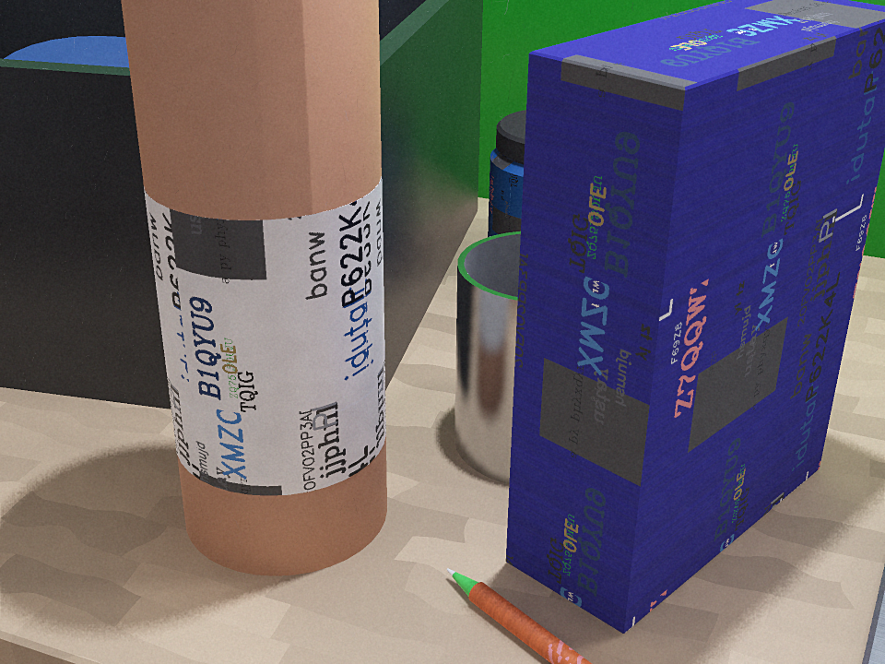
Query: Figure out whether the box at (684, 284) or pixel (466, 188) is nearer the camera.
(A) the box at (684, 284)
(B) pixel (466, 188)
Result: A
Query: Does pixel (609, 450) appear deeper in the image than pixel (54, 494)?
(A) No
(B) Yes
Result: A
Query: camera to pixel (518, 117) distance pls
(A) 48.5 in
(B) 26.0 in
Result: B
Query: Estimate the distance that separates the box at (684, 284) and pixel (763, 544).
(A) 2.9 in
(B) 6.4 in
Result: B
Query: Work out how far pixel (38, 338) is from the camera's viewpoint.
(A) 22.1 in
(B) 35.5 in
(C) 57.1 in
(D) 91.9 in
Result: A
